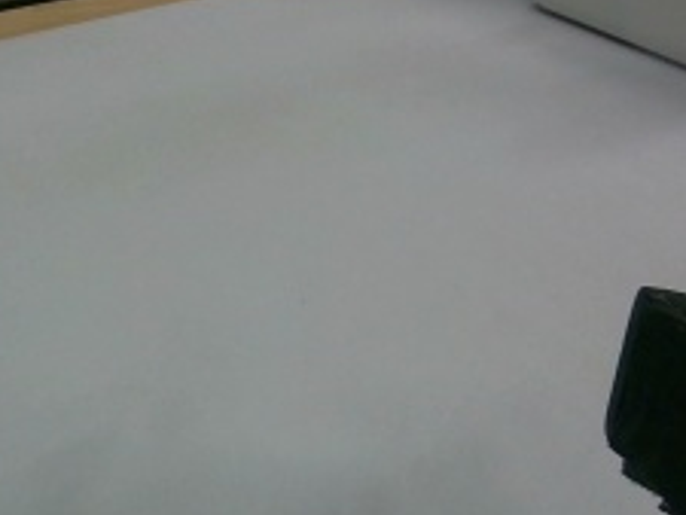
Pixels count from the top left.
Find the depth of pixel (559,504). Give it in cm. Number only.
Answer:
18.1
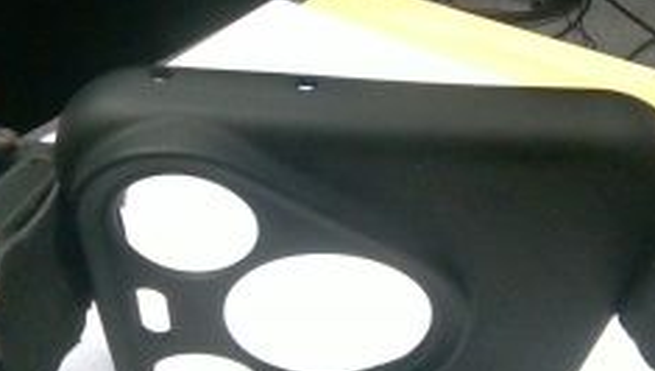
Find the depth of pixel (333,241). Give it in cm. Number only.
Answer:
7.6
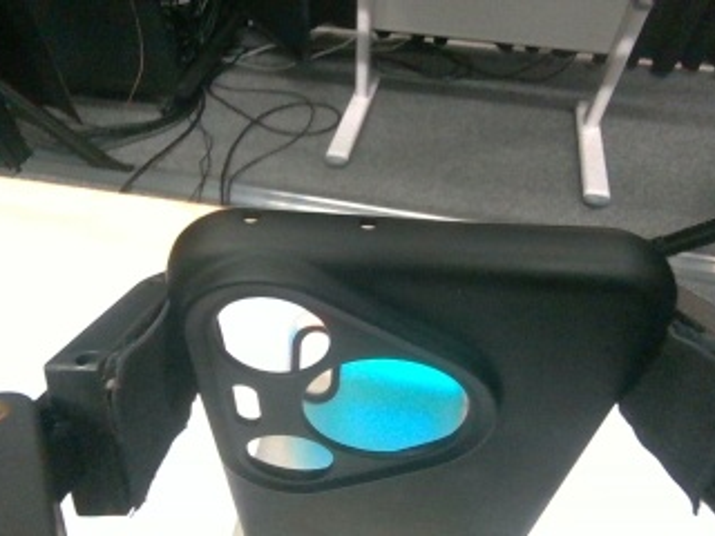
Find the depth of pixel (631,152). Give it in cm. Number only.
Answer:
152.0
